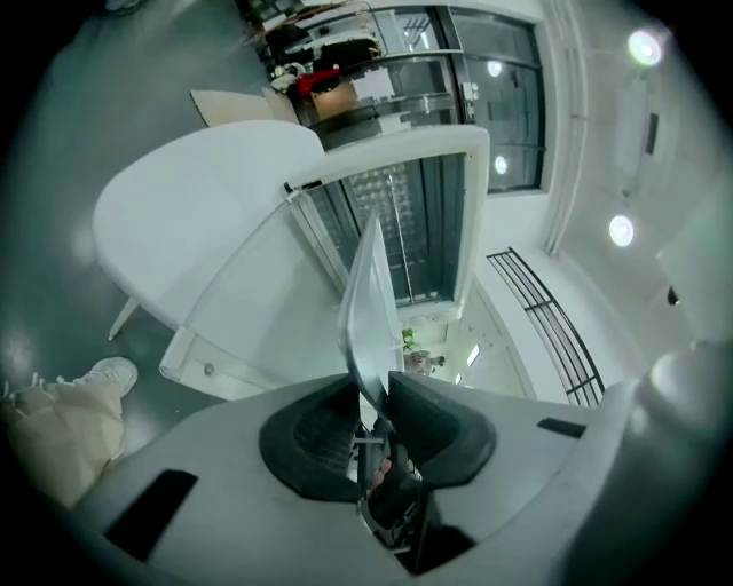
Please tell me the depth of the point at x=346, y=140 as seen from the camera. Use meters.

Roughly 2.18m.

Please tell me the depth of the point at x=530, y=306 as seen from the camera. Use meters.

Roughly 2.37m.

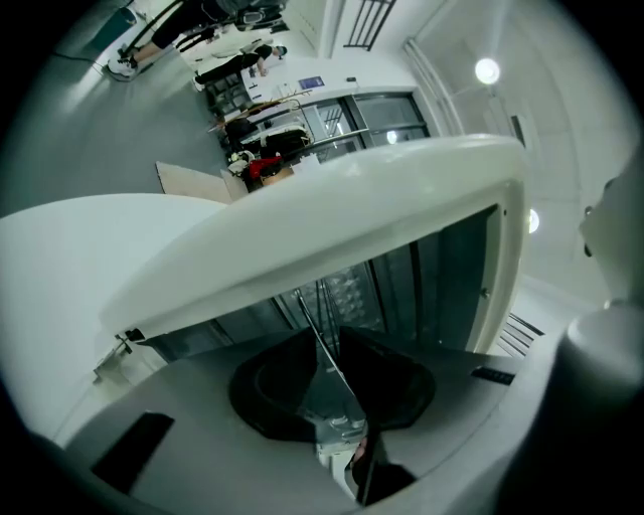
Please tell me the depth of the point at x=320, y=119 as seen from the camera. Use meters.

Roughly 2.37m.

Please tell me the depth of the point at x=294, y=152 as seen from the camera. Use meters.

Roughly 2.44m.

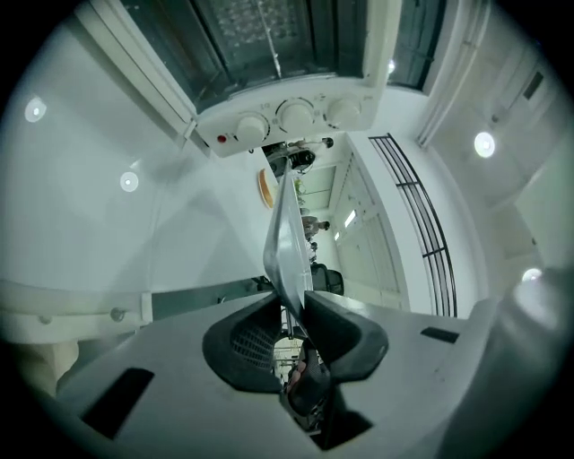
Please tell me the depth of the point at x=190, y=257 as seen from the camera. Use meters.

Roughly 0.13m.

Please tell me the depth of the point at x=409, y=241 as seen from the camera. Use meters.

Roughly 1.86m.

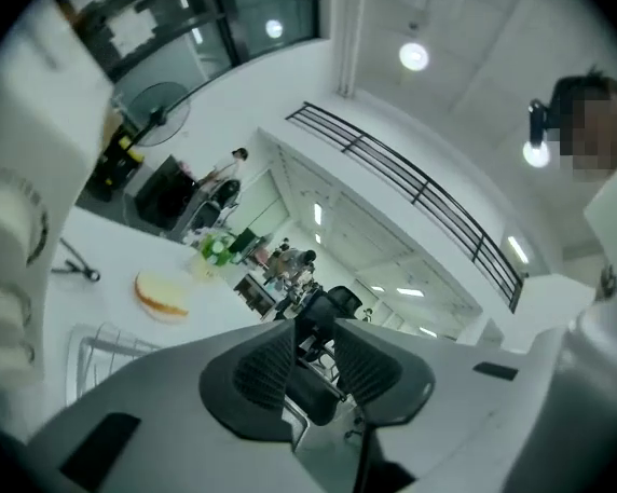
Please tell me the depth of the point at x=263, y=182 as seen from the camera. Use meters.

Roughly 4.18m.

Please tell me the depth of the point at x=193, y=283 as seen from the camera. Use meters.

Roughly 0.48m.

